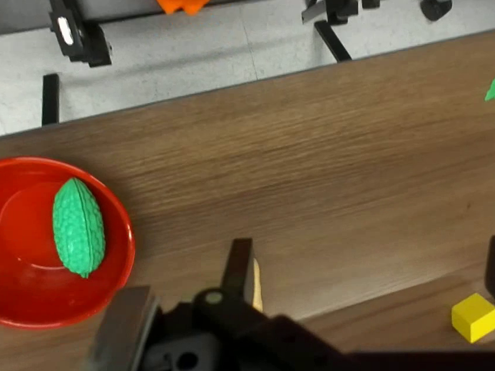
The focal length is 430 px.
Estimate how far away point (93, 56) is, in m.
0.376
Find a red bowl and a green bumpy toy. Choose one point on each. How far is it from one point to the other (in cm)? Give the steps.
Red bowl: at (3, 276), depth ~ 40.0 cm
Green bumpy toy: at (76, 216), depth ~ 38.0 cm
Offset in the image plane ~ 9.6 cm
Depth offset = 40.0 - 38.0 = 2.0 cm
Straight-line distance = sqrt(offset in the image plane**2 + depth offset**2) = sqrt(9.6**2 + 2.0**2) = 9.8 cm
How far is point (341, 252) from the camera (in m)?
0.512
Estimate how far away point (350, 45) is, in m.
1.159
